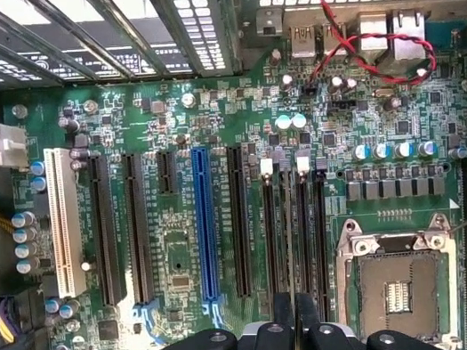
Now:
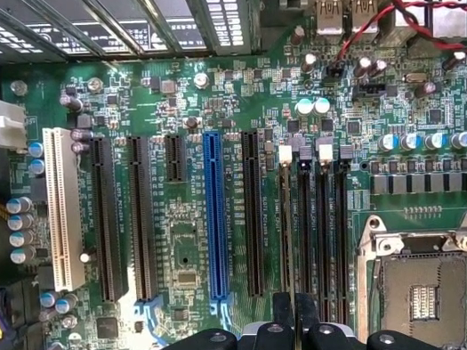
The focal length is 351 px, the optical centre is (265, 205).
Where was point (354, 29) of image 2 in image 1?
[325, 52]
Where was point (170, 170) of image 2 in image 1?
[162, 184]
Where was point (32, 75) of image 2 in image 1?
[31, 99]
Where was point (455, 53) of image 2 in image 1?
[418, 71]
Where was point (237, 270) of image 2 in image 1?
[226, 273]
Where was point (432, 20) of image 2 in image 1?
[394, 44]
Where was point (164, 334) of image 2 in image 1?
[161, 334]
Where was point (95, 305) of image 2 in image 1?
[96, 310]
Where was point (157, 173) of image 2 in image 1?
[150, 186]
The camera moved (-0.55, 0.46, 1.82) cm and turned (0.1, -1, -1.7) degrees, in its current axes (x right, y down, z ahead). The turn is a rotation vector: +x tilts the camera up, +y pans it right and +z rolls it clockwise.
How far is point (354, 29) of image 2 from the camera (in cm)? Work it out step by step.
Same point in image 1: (325, 52)
Lens distortion: small
Without the rotation = (325, 52) rotated by (-0.1, 1, 1.7) degrees = (336, 54)
Disparity in y = 54 - 29 = 25 px
Pixels from centre = 54 - 205 = -151 px
Depth = (focal length * move down - pixels from centre * move ahead) / disparity = (351 * 0.46 - (-151) * 1.82) / 25 = (161.46 - (-274.82)) / 25 = 436.28 / 25 = 17.5 cm
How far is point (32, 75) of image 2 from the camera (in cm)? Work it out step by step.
Same point in image 1: (31, 99)
Lens distortion: small
Without the rotation = (31, 99) rotated by (-0.1, 1, 1.7) degrees = (43, 94)
Disparity in y = 94 - 75 = 19 px
Pixels from centre = 94 - 205 = -111 px
Depth = (focal length * move down - pixels from centre * move ahead) / disparity = (351 * 0.46 - (-111) * 1.82) / 19 = (161.46 - (-202.02)) / 19 = 363.48 / 19 = 19.1 cm
